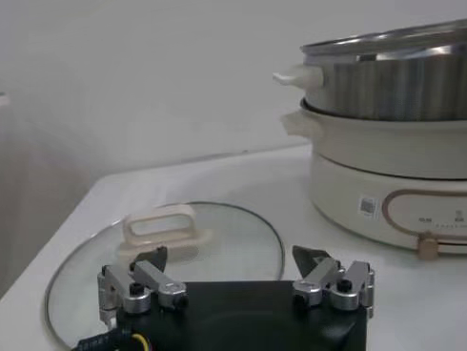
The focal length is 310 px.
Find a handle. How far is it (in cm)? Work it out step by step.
Location: (180, 233)
Opposite edges: (123, 229), (193, 220)
Size in pixels = √((193 - 123)² + (229 - 220)²) = 71 px
Physical size ≈ 8.2 cm
Distance = focal length × physical size / size in pixels = 310 × 8.2 / 71 = 35.8 cm
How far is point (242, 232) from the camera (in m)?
0.420
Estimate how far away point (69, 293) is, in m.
0.356
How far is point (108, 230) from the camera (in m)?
0.480
